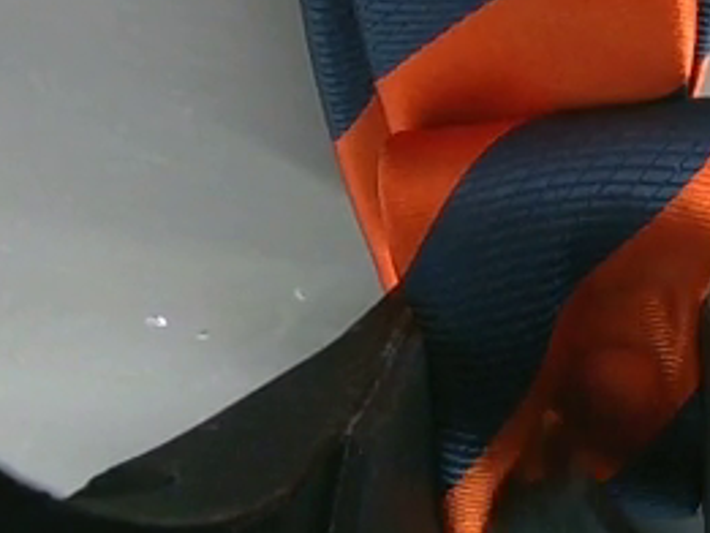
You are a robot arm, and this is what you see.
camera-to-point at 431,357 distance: 11.7 cm
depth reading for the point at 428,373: 11.4 cm
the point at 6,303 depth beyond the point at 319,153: 2.9 cm
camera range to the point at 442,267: 11.6 cm
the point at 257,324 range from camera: 17.3 cm
